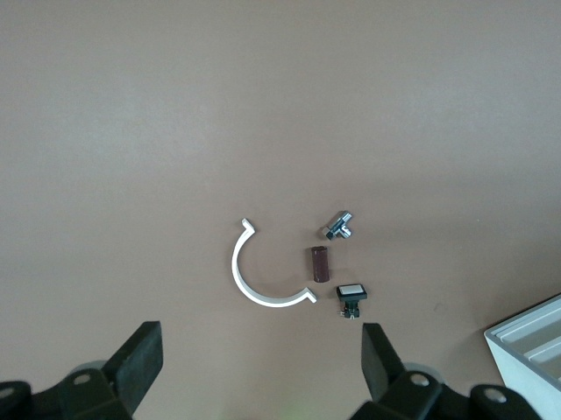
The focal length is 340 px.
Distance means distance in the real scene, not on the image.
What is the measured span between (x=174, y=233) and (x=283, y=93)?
12.25 inches

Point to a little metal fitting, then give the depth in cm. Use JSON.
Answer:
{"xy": [339, 227], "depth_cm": 60.5}

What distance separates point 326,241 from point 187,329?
31.3 centimetres

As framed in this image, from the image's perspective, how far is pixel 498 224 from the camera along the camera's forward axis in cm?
63.8

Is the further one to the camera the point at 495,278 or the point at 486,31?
the point at 495,278

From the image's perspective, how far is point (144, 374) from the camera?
0.13 meters

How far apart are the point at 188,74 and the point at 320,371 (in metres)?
0.60

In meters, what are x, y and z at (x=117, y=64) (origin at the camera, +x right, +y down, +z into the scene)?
(-0.272, -0.246, 0.554)

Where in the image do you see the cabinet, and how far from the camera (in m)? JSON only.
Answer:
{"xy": [535, 341], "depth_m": 0.648}

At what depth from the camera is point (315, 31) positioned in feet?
1.84

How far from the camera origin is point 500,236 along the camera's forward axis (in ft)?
2.11

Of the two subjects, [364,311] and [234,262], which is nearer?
[234,262]

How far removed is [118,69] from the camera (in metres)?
0.56

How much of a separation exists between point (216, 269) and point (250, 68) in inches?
14.10

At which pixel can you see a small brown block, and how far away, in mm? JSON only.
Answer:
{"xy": [320, 263], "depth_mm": 610}

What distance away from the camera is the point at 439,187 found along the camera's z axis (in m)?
0.62

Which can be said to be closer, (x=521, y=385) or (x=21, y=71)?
(x=21, y=71)

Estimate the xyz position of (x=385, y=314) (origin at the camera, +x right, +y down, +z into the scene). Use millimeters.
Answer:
(198, 196, 659)

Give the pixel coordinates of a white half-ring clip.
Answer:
[248,292]

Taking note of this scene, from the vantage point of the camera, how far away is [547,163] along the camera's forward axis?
62.2 cm

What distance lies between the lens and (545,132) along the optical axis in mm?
612
